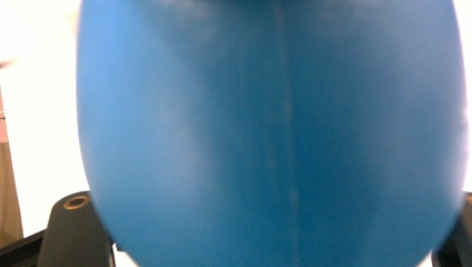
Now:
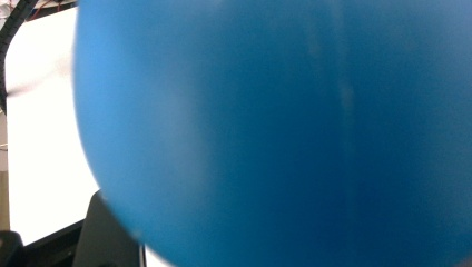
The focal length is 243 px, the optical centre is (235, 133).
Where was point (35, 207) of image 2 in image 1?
[39, 180]
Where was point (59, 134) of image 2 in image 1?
[56, 108]
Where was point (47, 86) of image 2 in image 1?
[38, 57]
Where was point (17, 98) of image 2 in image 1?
[5, 69]
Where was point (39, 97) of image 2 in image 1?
[32, 69]
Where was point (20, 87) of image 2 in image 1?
[8, 60]
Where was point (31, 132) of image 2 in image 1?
[28, 107]
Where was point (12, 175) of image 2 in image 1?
[14, 149]
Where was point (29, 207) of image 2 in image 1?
[34, 180]
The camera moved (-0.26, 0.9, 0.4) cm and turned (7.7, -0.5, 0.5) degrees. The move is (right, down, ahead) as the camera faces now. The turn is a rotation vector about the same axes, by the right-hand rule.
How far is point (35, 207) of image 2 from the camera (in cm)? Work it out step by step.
In image 1: (39, 180)
Lens distortion: small
Corrected for the turn = (39, 180) rotated by (-7.7, 0.5, -0.5) degrees = (36, 216)
Parallax in y = 216 - 207 = 9 px, too small to triangulate
Depth by eye ≈ 19.5 cm
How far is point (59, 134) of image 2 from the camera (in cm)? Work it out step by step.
In image 1: (56, 108)
Lens distortion: small
Corrected for the turn = (56, 108) rotated by (-7.7, 0.5, -0.5) degrees = (60, 142)
Parallax in y = 142 - 134 = 8 px, too small to triangulate
Depth by eye ≈ 24.6 cm
